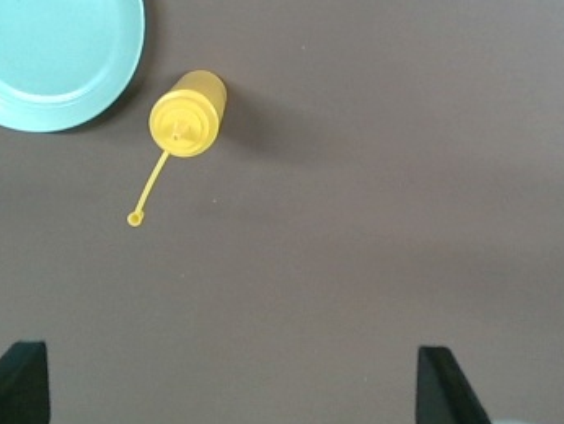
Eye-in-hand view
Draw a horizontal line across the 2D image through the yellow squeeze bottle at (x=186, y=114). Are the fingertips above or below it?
below
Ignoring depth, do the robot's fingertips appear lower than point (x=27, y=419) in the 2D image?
no
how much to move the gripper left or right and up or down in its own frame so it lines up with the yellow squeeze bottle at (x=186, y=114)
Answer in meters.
0.049 meters left, 0.039 meters up
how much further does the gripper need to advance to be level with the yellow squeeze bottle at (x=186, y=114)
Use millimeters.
268 millimeters
